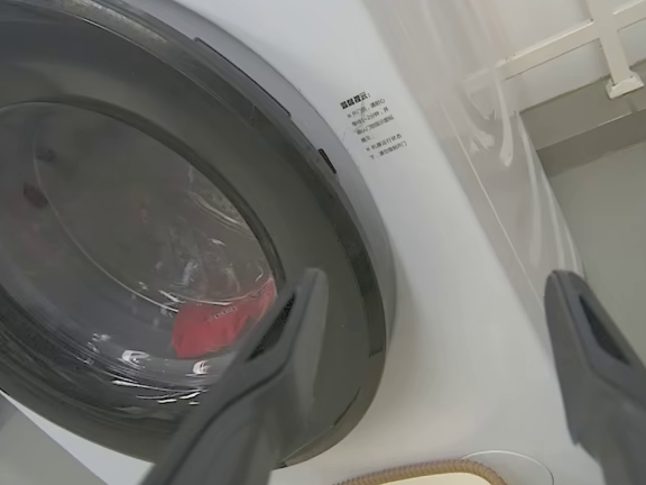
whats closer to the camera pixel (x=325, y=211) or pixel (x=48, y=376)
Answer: Pixel (x=325, y=211) is closest.
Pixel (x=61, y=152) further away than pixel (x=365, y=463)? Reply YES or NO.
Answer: NO
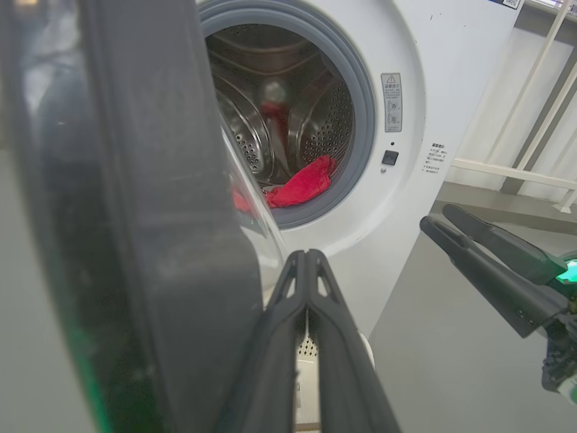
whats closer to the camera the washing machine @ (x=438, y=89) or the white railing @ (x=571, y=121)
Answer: The washing machine is closest.
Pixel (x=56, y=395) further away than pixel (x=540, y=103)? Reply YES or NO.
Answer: NO
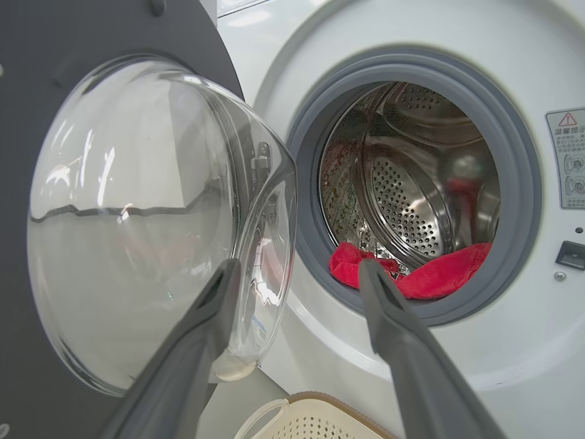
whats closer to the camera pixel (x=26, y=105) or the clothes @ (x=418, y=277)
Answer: Pixel (x=26, y=105) is closest.
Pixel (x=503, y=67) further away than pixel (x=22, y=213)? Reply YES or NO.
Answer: YES
